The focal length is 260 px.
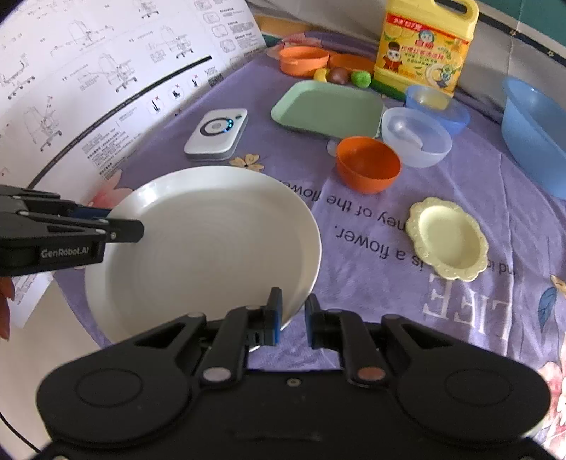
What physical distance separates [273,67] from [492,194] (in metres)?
0.430

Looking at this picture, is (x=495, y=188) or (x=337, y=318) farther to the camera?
(x=495, y=188)

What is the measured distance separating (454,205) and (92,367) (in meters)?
0.313

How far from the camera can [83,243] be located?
115mm

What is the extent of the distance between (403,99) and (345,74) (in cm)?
10.8

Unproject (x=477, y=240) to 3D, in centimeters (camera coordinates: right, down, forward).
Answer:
(19.2, 0.7, 22.4)

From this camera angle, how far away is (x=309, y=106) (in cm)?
34.8

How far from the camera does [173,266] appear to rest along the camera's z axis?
0.574 ft

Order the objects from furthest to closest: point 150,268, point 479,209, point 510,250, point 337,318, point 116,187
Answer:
1. point 116,187
2. point 479,209
3. point 510,250
4. point 150,268
5. point 337,318

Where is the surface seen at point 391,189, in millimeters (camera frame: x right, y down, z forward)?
(105, -47, 263)

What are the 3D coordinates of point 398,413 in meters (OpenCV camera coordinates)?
(0.021, 0.037, 0.041)

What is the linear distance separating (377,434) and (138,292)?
0.174 metres

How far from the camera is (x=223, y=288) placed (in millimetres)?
168

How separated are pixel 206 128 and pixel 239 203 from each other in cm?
15.8

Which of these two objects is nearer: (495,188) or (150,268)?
(150,268)

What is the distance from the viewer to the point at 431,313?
190 millimetres

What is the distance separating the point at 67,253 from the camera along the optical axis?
0.105 m

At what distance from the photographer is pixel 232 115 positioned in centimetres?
31.2

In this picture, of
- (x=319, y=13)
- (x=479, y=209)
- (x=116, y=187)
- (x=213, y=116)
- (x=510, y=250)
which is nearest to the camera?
(x=510, y=250)

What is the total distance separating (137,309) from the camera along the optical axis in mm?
151

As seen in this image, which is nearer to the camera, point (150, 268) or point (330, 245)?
point (150, 268)

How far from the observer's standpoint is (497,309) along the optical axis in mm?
187

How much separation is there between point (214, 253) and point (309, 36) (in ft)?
1.817
